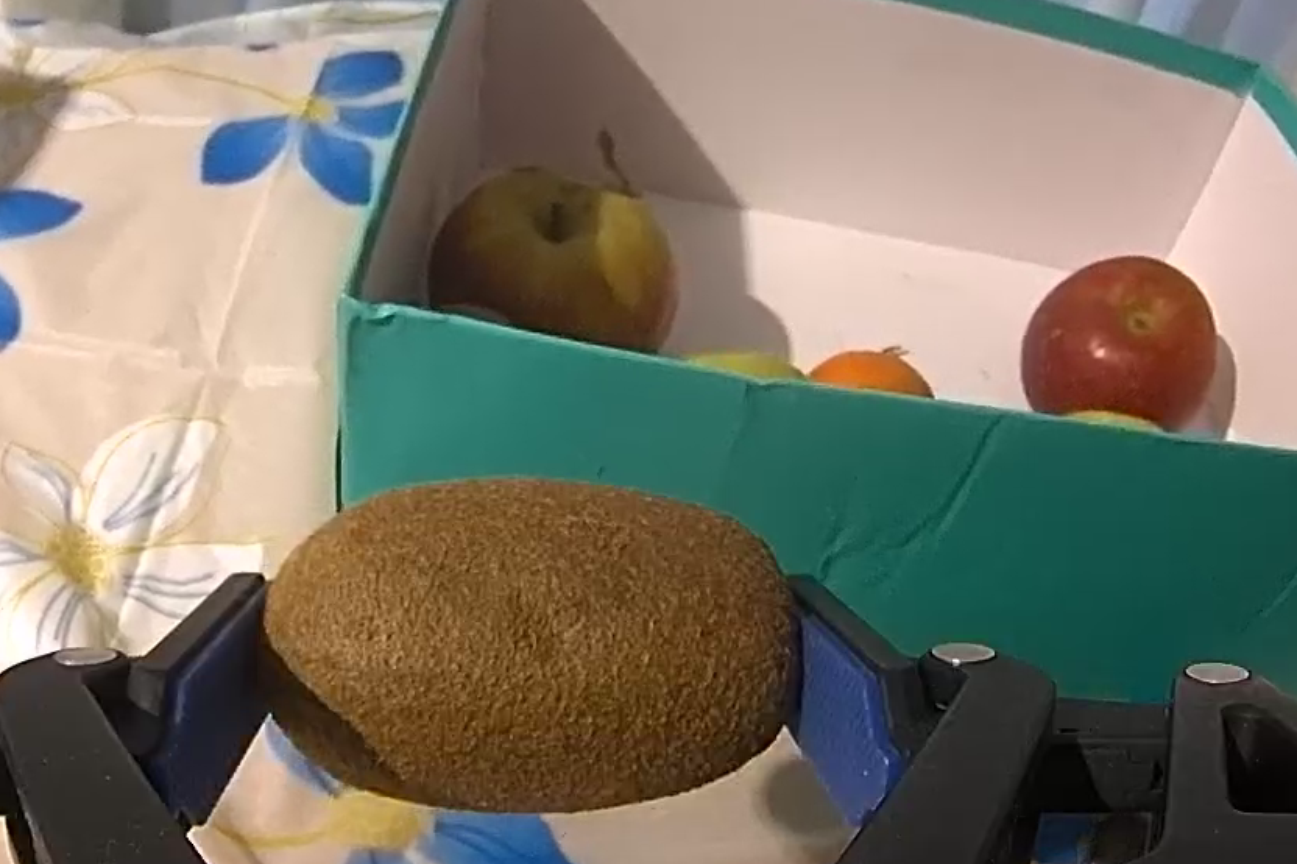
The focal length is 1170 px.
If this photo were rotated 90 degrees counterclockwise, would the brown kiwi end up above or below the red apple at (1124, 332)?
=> Below.
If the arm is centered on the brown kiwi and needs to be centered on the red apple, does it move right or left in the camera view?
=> Right.
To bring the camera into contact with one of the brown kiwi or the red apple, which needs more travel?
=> The red apple.
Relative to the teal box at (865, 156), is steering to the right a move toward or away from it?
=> Toward.
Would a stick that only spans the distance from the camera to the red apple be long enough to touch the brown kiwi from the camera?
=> Yes.
